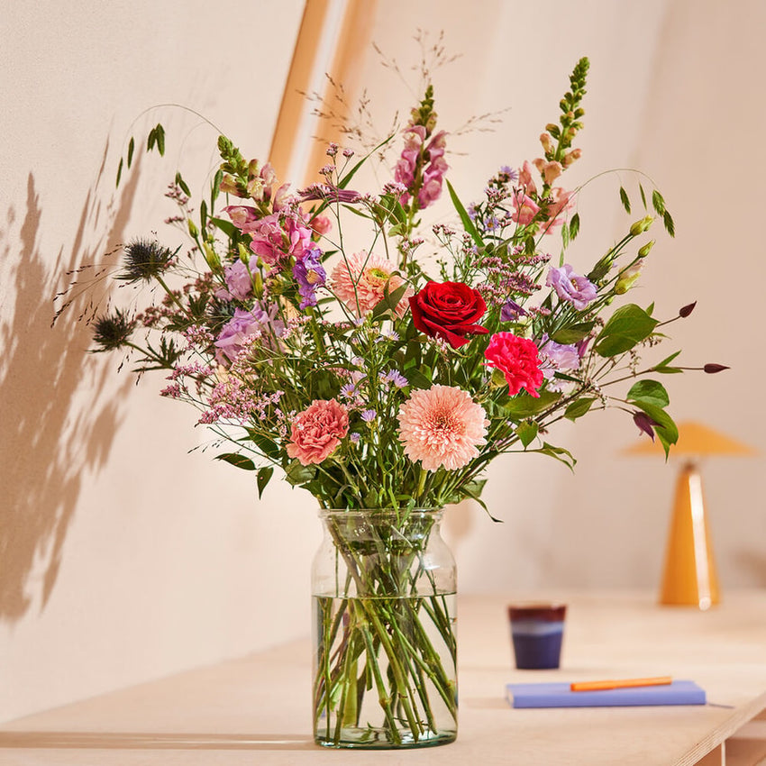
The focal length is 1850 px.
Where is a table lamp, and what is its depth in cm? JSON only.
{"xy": [691, 516], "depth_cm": 338.9}
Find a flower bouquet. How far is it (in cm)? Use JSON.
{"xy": [395, 378], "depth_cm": 178.1}
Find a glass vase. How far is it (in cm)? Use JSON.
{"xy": [384, 631], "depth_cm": 182.7}
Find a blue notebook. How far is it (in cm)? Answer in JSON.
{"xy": [601, 696], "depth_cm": 209.6}
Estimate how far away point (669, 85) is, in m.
3.765
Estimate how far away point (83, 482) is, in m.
2.103
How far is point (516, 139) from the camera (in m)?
3.011
